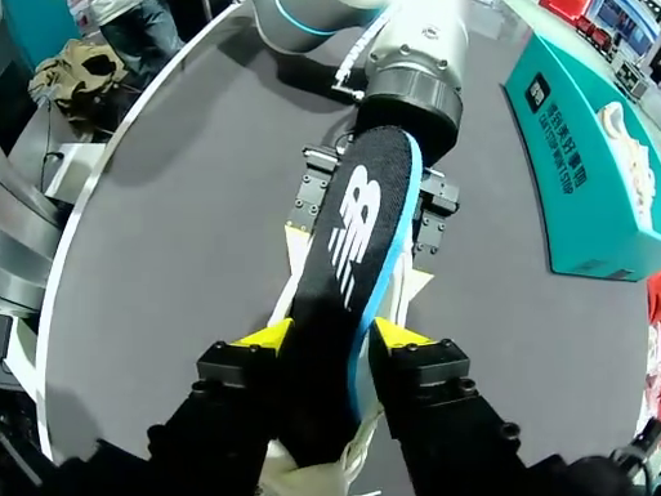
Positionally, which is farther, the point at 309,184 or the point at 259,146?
the point at 259,146

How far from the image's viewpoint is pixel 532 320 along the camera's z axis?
0.235m

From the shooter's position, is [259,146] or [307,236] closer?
[307,236]

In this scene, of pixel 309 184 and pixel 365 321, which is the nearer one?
pixel 365 321

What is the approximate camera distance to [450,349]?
83 millimetres

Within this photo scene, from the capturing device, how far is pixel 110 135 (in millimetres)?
1197

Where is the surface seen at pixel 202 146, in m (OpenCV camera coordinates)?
(-0.160, -0.124, 0.297)

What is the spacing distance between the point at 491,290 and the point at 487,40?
647mm

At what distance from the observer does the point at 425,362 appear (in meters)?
0.077

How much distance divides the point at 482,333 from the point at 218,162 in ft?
1.119

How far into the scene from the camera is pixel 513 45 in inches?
18.59

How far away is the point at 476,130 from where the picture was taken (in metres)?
0.323

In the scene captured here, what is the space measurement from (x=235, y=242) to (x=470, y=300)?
24.0 centimetres

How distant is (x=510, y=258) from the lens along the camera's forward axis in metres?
0.260

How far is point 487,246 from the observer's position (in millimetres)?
264

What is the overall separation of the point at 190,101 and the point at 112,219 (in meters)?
0.208

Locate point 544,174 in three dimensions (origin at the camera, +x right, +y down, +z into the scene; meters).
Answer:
(0.293, -0.092, 0.279)

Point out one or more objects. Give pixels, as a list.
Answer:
- insole (360, 222)
